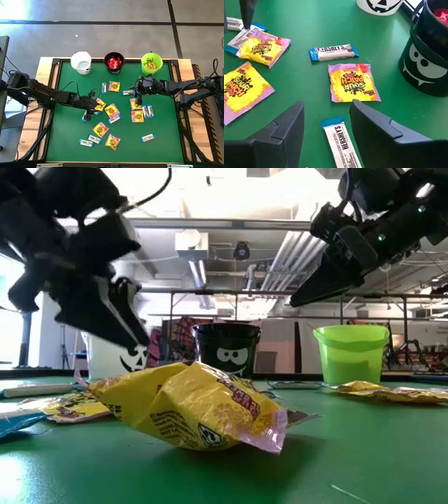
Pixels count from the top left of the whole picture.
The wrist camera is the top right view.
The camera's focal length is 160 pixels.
Relative to the jaws and in their own frame, the white-and-blue bar at 339,143 is 22 millimetres right, 94 millimetres down and 68 millimetres forward.
